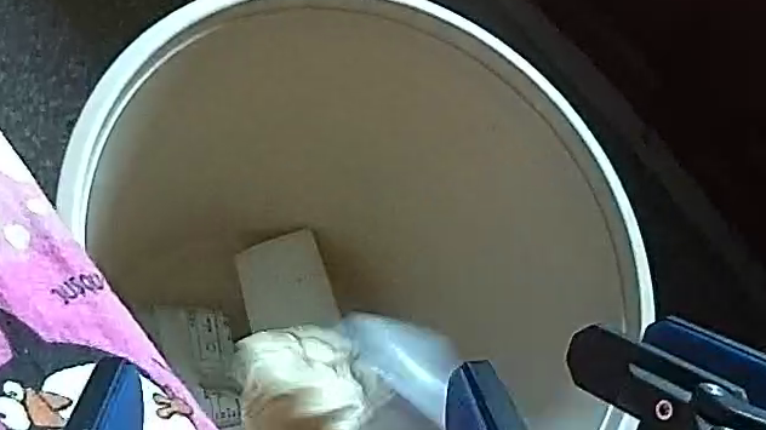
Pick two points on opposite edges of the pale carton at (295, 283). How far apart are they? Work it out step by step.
Real span: about 5.9 cm
Endpoints: (242, 299), (326, 274)
Apparent span = sqrt((326 - 242)^2 + (299 - 274)^2) = 88 px
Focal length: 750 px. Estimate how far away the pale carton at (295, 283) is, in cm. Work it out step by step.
Depth = focal length * real span / apparent span = 750 * 5.9 / 88 = 50.3 cm
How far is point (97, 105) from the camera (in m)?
0.276
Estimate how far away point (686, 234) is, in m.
0.967
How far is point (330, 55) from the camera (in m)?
0.377
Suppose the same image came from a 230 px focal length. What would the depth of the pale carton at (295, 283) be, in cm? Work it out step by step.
Depth = focal length * real span / apparent span = 230 * 5.9 / 88 = 15.4 cm
